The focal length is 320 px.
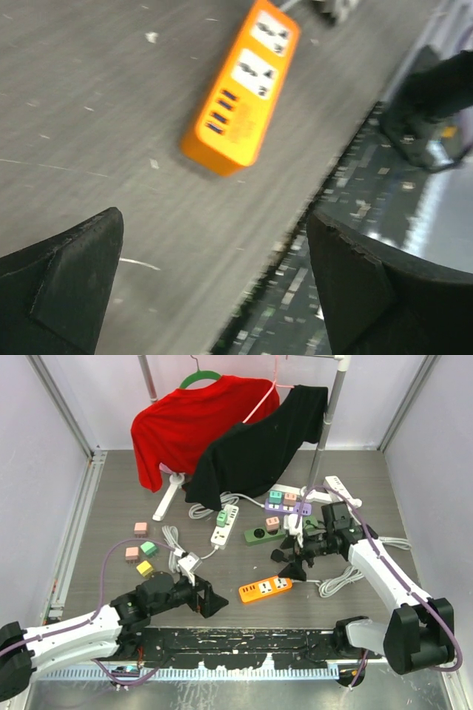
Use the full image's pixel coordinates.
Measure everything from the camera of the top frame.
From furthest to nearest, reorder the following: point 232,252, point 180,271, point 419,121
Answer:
point 419,121 > point 232,252 > point 180,271

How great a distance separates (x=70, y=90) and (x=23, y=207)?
8.3cm

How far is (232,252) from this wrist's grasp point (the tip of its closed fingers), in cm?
9.9

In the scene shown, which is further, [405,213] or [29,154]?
[405,213]

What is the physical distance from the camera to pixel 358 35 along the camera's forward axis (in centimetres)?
40.0

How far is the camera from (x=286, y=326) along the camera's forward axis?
24.5 cm

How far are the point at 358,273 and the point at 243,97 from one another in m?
0.17

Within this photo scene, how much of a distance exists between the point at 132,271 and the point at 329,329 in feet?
0.43

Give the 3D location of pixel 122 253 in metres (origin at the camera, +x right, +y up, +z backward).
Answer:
(-0.073, -0.049, -0.200)

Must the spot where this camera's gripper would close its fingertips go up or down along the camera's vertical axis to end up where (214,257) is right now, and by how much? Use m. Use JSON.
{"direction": "down", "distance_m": 0.039}

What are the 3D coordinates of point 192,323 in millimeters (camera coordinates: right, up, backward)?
(-30, -98, -212)

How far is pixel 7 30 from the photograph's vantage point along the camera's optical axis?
0.20m

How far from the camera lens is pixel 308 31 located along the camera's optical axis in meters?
0.35

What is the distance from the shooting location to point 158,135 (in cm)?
23.3

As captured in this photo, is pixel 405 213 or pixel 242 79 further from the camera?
pixel 405 213

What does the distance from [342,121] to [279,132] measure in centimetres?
8.9

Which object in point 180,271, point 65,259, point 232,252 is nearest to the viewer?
point 65,259

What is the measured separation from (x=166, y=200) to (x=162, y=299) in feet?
0.22

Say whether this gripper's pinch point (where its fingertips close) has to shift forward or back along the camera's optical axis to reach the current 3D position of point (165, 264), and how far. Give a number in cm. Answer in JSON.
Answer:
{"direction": "forward", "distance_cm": 6.4}

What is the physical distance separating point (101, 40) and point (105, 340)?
0.20 meters

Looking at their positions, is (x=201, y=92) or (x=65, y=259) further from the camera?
(x=201, y=92)

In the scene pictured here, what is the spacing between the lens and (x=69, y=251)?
9.3cm

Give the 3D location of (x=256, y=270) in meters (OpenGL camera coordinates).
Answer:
(0.015, -0.072, -0.247)

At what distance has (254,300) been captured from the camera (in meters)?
0.24

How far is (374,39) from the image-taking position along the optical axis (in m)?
0.42

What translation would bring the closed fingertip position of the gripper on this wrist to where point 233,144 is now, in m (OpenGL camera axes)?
(0.008, 0.043, -0.078)

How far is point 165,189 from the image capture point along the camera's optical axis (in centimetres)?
22.6
